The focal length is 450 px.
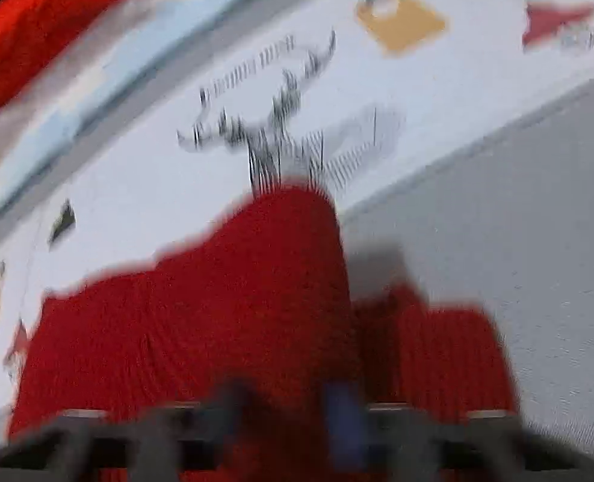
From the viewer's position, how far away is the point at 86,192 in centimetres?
53.0

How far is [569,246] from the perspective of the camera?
8.15 inches

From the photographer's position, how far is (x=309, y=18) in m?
0.458

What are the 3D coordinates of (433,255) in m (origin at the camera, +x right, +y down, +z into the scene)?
(0.077, 0.008, 0.247)

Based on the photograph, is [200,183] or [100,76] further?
[100,76]

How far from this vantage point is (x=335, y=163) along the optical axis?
32.3cm

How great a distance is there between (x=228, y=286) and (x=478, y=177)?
0.551 ft

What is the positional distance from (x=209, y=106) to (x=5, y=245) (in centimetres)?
43.6

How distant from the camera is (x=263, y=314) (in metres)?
0.164

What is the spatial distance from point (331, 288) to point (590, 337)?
0.428 ft

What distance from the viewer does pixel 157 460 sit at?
0.070 metres

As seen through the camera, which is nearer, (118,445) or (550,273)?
(118,445)

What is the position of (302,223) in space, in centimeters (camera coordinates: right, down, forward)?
(0.2, -0.7, 18.9)

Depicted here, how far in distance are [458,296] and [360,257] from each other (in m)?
0.068

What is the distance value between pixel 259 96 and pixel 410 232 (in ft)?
0.764

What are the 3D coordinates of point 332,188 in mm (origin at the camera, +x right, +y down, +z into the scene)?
(25, -37, 312)

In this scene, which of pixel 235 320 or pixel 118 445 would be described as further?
pixel 235 320

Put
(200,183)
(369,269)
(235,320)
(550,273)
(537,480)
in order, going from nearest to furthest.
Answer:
(537,480)
(235,320)
(550,273)
(369,269)
(200,183)

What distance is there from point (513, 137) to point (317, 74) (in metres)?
0.199

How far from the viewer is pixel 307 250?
0.592ft

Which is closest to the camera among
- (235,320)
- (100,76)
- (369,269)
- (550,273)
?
(235,320)

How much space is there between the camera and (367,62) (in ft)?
1.201

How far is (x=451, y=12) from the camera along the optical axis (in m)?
0.347
